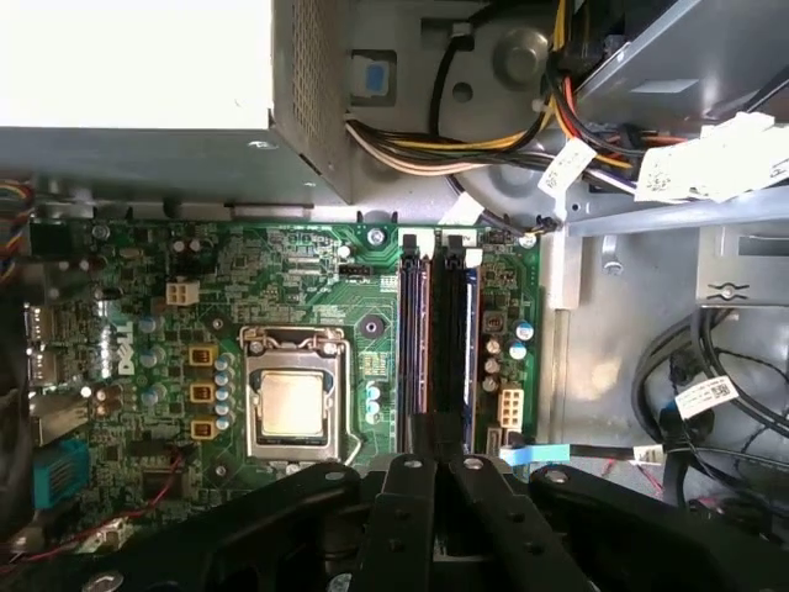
To fit around the CPU socket, the fingers should spread 4.9 cm.
Looking through the camera, the motherboard is about 23.3 cm away.
